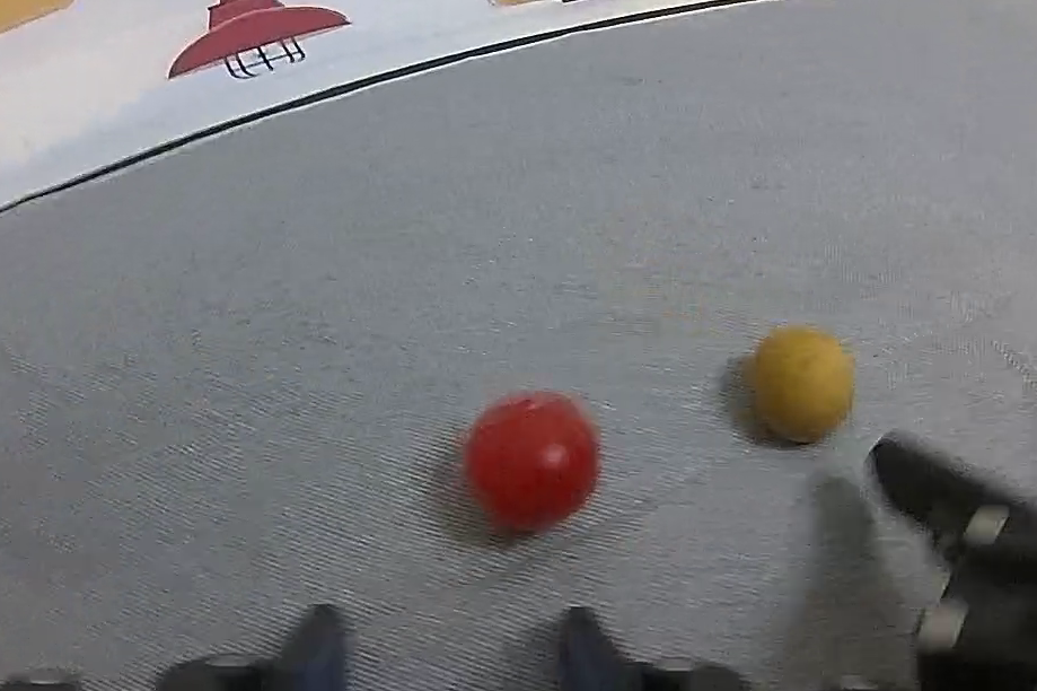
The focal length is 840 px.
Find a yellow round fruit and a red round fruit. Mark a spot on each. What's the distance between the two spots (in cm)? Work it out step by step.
Yellow round fruit: pixel (803, 383), depth ≈ 19.1 cm
Red round fruit: pixel (533, 462), depth ≈ 17.6 cm
Offset across the image ≈ 7.0 cm
Depth offset = 19.1 - 17.6 = 1.5 cm
Total distance = √(offset across the image² + depth offset²) = √(7.0² + 1.5²) = 7.2 cm
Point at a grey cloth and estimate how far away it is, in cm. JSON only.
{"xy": [31, 460], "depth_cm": 20.8}
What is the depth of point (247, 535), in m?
0.19
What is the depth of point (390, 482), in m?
0.20
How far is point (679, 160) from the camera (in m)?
0.27
